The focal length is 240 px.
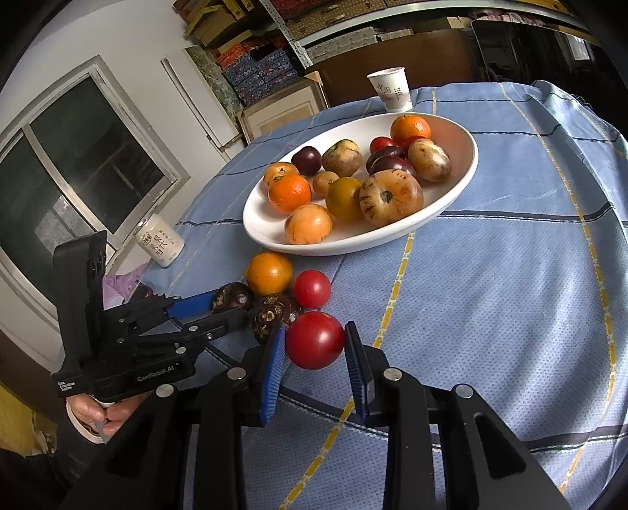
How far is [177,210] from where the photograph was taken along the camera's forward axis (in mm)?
1241

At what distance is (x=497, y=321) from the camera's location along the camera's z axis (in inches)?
4.35

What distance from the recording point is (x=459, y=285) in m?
0.14

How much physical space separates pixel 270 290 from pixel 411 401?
140 mm

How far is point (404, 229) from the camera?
0.473 feet

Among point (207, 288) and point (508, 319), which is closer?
point (508, 319)

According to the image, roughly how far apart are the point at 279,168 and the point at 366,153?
0.11 m

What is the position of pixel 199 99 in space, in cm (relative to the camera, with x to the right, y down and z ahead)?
(-75.7, -110.6, 116.2)

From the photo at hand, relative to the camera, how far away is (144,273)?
0.42 metres

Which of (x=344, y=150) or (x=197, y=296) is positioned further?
(x=344, y=150)

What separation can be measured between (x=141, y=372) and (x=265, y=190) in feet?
0.83

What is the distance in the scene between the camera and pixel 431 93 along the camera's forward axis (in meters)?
0.35

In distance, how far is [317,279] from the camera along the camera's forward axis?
0.17 metres

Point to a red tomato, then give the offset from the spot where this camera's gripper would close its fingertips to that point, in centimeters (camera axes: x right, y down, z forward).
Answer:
(314,339), offset (-0.2, -0.1, -1.4)

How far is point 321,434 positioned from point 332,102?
1431 millimetres

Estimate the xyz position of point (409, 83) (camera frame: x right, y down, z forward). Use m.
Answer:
(0.466, -0.910, 0.870)

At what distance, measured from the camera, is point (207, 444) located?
0.05 metres

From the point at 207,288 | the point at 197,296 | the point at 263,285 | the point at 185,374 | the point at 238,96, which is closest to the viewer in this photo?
the point at 185,374
